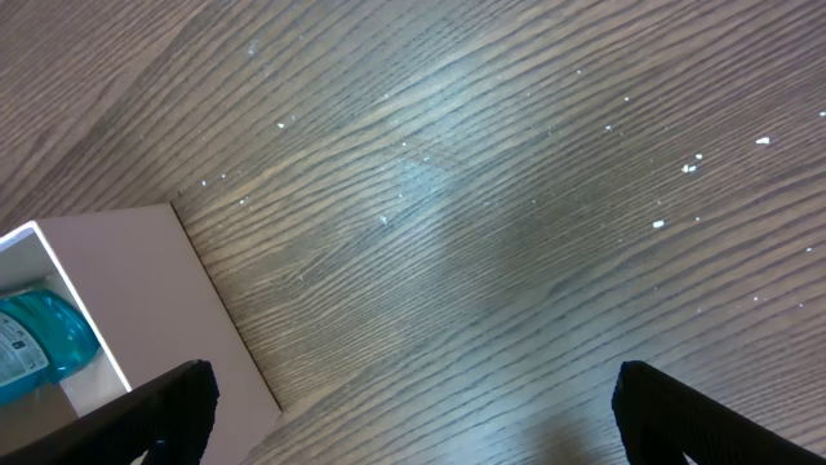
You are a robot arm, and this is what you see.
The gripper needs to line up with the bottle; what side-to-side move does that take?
Left by 275 millimeters
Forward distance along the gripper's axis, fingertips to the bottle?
178 millimeters
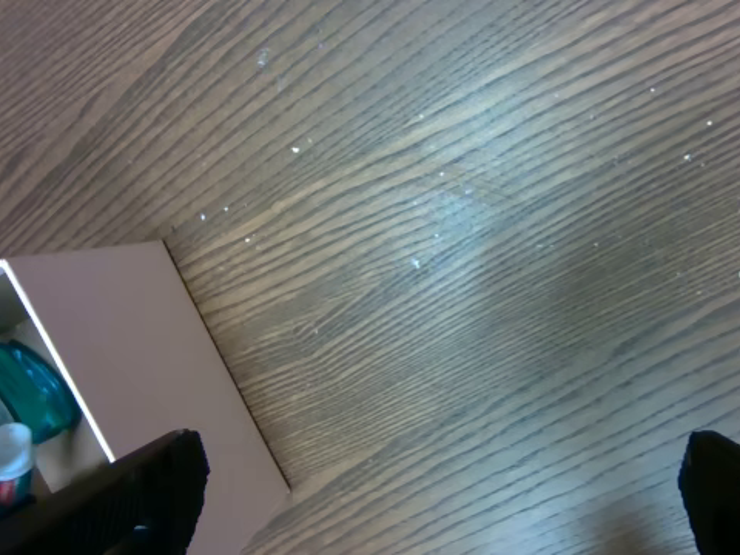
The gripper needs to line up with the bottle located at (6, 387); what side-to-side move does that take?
Left by 277 millimeters
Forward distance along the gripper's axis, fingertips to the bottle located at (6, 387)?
186 millimeters
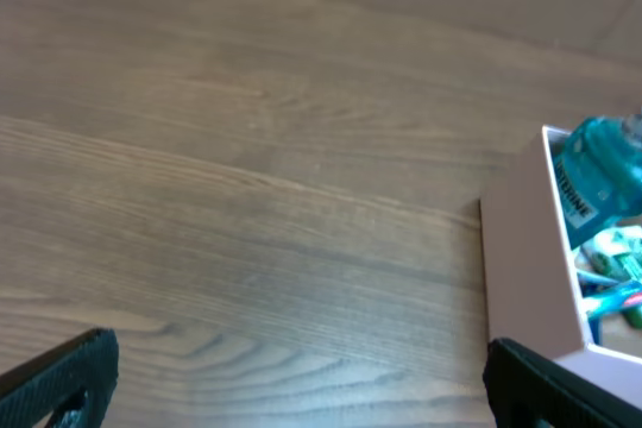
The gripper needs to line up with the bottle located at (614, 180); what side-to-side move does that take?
Right by 219 millimeters
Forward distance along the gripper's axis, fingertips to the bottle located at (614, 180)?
180 millimeters
